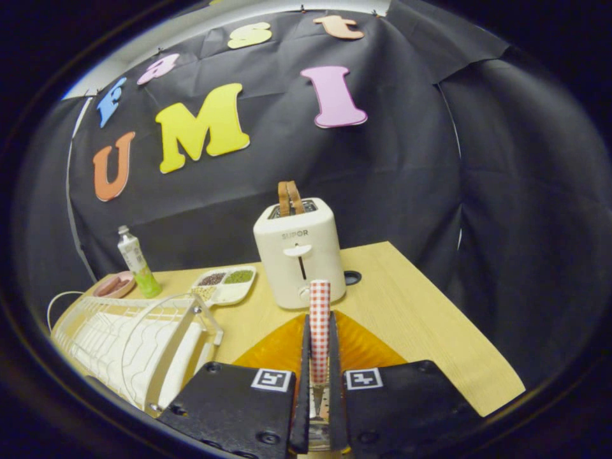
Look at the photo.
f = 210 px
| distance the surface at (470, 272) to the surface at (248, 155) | 0.892 m |
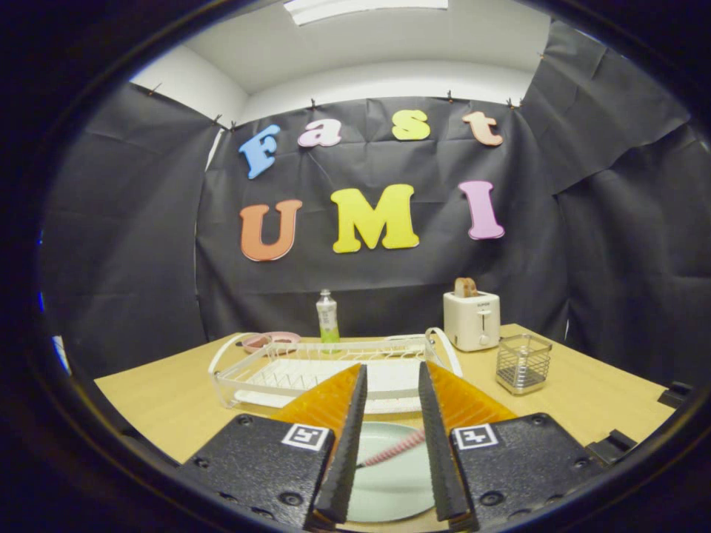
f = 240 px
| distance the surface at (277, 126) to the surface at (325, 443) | 1.429 m |
